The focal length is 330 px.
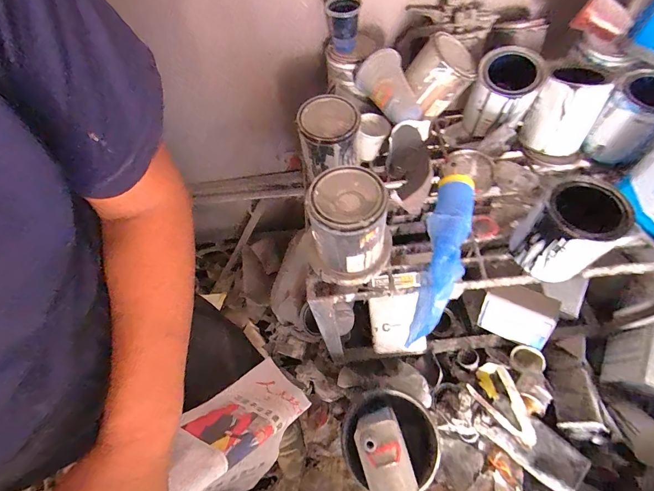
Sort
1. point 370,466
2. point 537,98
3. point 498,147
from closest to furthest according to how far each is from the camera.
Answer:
point 537,98 → point 498,147 → point 370,466

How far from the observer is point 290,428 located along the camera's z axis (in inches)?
43.89

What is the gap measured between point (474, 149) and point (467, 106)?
0.088 meters

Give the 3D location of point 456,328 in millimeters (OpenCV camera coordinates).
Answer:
(465, 300, 1175)

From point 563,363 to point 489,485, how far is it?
44.2 cm

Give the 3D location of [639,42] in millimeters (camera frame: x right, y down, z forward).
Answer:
(507, -329, 525)

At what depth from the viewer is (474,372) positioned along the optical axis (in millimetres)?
1056

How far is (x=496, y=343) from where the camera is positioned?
42.45 inches

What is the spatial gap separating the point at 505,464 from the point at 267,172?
1.137 m

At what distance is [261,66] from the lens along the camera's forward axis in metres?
0.725

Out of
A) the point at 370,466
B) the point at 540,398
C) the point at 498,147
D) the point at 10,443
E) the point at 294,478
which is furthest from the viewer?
the point at 294,478

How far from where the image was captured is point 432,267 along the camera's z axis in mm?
512

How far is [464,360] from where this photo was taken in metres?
1.068

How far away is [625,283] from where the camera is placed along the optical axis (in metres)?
1.102

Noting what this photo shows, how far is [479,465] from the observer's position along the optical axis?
0.996m

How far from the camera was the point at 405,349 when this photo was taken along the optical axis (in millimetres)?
1004

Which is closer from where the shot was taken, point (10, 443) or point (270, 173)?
point (10, 443)

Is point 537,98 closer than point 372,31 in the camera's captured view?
Yes

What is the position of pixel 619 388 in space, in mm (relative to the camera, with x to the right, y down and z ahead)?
(864, 422, 953)

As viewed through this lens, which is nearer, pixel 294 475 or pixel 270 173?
pixel 270 173

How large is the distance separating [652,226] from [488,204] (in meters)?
0.243

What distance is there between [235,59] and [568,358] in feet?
4.152

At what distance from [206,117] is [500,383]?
111.2cm
